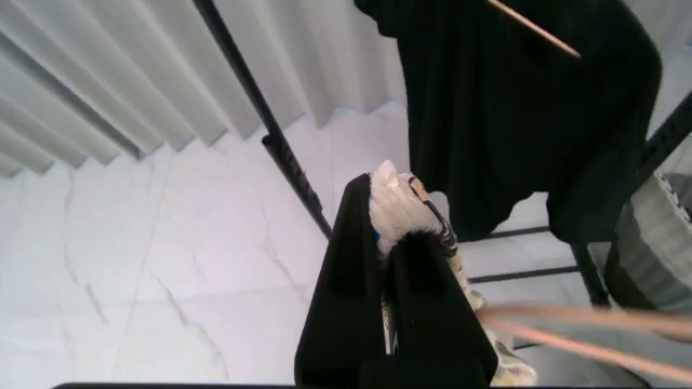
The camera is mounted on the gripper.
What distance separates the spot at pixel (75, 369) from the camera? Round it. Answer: Approximately 1.3 metres
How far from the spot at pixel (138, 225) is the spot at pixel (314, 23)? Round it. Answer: Approximately 1.1 metres
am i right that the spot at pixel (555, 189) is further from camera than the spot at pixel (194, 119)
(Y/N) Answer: N
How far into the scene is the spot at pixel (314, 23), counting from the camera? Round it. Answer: Approximately 1.2 metres
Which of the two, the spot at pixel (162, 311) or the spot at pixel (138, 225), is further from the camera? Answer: The spot at pixel (138, 225)
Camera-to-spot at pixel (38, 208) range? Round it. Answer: Approximately 1.7 metres
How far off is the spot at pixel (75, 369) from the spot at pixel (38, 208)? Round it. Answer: Approximately 0.8 metres
